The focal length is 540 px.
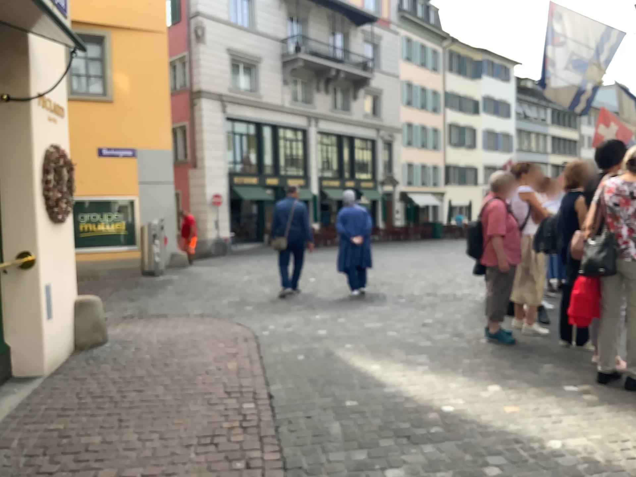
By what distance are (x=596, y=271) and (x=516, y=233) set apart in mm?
1141

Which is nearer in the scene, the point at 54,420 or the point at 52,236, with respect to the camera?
the point at 54,420

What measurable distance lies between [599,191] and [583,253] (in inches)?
17.8

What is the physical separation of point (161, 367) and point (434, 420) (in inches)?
94.6

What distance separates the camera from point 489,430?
303 centimetres

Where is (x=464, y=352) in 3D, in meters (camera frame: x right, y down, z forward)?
(1.30, 0.97, 4.57)

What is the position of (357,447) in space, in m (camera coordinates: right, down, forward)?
(0.25, 1.14, 2.94)

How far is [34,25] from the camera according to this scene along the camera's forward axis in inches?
144

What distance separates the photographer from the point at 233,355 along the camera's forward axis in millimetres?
4914

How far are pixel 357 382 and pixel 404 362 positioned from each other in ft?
1.92

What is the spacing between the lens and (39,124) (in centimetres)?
429

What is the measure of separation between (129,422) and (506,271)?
336cm

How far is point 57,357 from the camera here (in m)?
4.53

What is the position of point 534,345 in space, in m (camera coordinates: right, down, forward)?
(1.95, 0.94, 4.70)

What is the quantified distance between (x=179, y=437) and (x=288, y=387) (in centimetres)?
101

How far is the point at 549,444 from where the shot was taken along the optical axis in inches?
111

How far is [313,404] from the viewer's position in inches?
142

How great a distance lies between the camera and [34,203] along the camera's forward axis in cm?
422

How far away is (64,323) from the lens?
472cm
